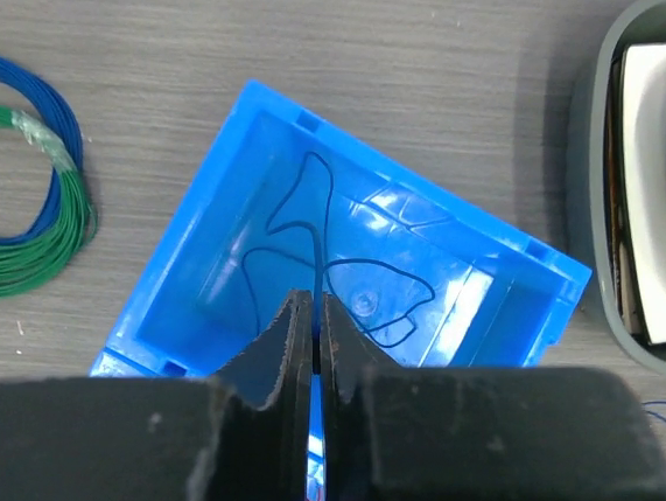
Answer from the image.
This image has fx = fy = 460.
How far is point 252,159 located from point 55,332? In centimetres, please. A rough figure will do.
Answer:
about 20 cm
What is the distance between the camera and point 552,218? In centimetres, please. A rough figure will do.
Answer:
about 35 cm
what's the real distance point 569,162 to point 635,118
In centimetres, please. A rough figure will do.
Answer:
about 5 cm
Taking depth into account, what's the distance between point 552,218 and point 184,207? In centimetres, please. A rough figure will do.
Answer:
about 27 cm
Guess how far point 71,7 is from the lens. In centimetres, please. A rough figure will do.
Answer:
about 32 cm
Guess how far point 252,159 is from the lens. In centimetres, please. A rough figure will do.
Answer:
about 26 cm
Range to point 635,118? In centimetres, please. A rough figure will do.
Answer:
about 32 cm
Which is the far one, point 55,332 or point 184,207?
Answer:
point 55,332
